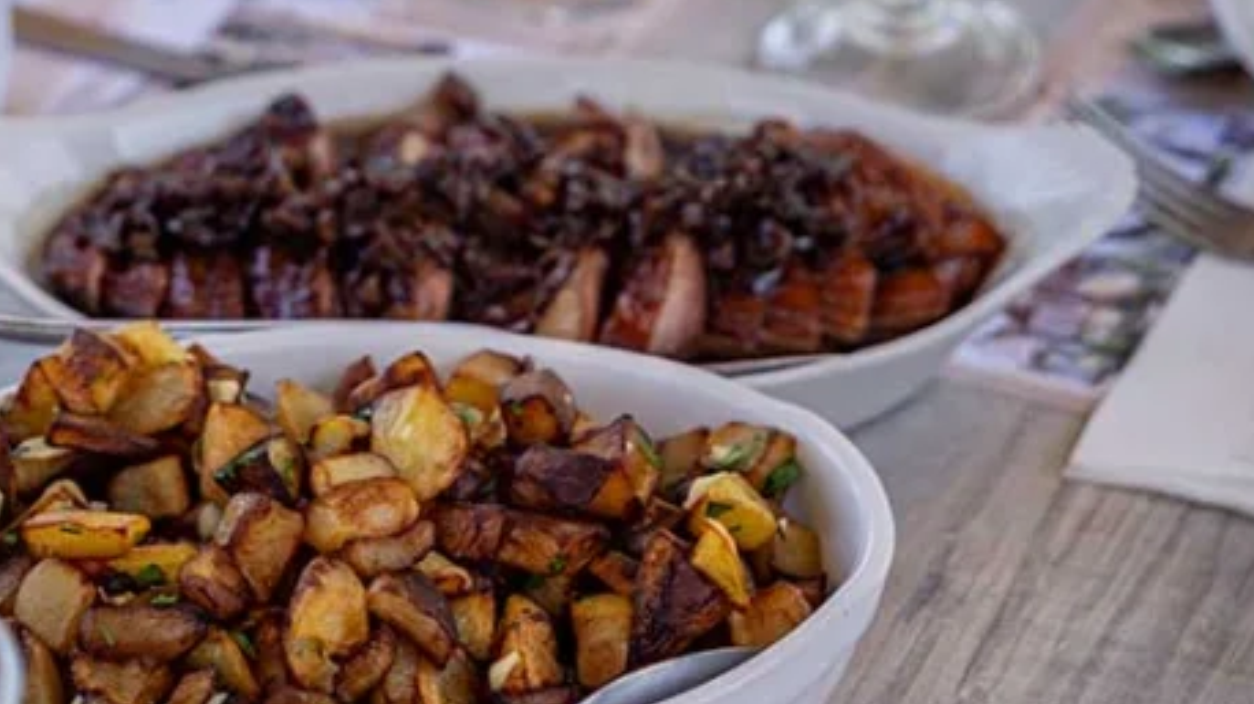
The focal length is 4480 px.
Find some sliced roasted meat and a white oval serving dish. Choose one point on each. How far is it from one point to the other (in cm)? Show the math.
Sliced roasted meat: pixel (532, 225), depth ~ 115.6 cm
White oval serving dish: pixel (852, 387), depth ~ 113.0 cm
Gap across the image ~ 9.0 cm
Depth gap = 115.6 - 113.0 = 2.6 cm
Straight-line distance = sqrt(gap across the image**2 + depth gap**2) = sqrt(9.0**2 + 2.6**2) = 9.4 cm
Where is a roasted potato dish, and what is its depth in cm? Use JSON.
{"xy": [327, 538], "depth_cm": 98.2}
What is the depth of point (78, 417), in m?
1.016
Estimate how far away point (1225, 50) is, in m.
1.333
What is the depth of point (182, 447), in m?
1.021
